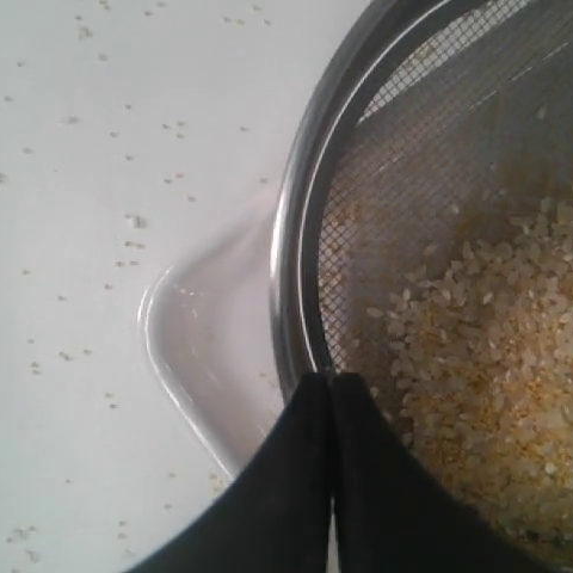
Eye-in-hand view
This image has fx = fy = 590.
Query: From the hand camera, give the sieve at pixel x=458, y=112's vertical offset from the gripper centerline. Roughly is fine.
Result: 5 centimeters up
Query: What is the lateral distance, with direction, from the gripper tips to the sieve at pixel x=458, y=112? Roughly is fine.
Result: 4 centimeters to the right
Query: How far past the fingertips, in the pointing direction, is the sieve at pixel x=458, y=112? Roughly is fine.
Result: 9 centimeters
